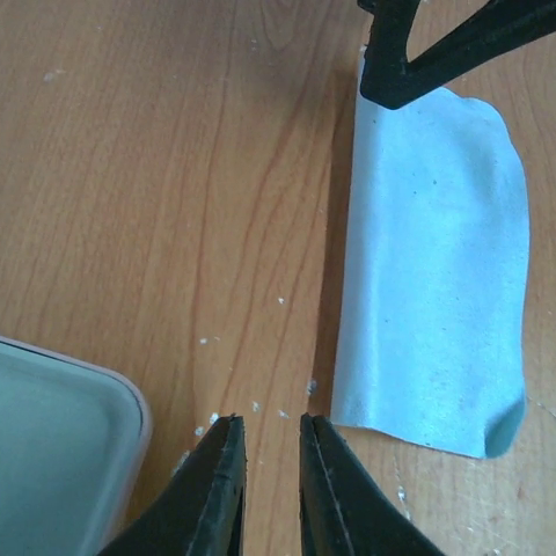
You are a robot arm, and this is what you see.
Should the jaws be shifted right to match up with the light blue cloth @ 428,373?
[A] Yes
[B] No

[A]

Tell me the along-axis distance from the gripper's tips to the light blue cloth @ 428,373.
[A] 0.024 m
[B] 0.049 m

[B]

